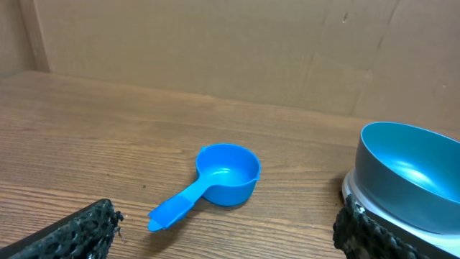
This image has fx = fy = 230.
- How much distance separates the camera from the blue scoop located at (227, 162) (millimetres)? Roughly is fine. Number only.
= 350
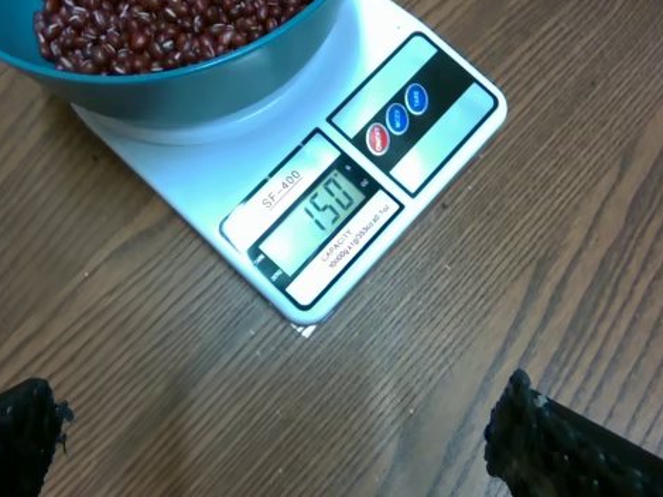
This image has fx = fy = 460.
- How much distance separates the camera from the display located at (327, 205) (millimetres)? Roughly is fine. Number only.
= 212
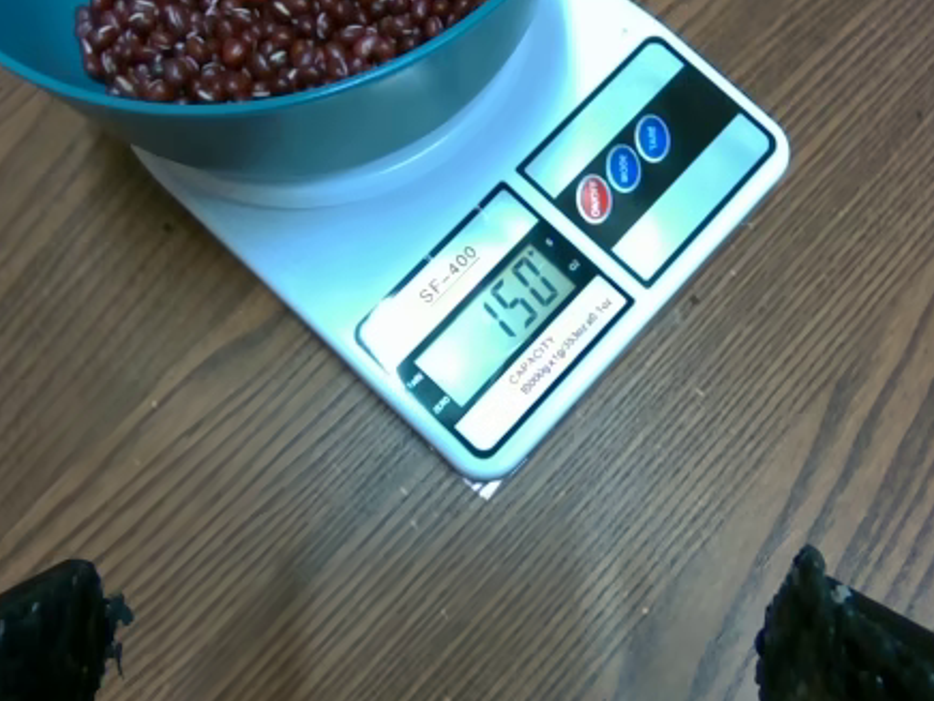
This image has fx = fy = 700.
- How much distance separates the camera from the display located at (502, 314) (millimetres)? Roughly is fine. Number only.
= 212
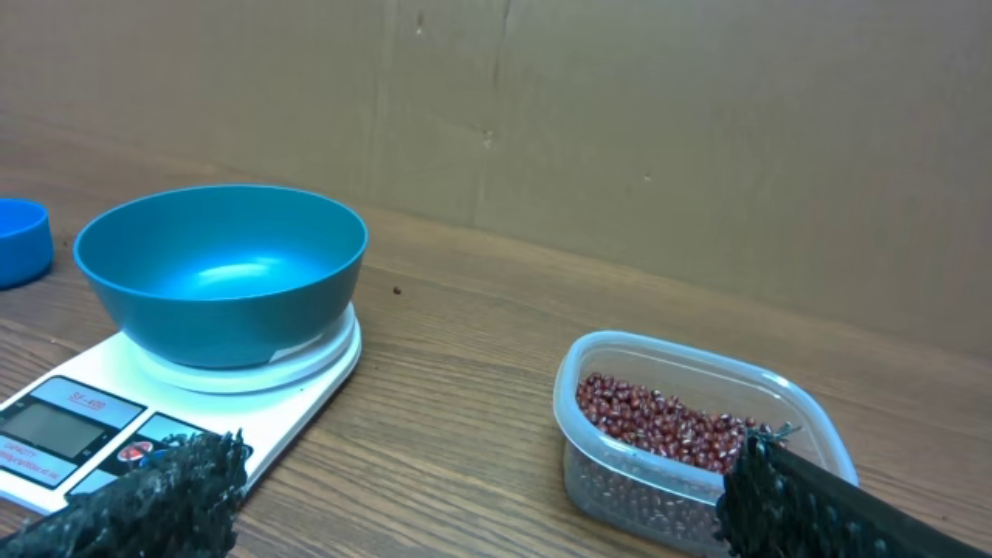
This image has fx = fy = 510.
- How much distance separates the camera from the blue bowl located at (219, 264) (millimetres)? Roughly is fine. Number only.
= 387
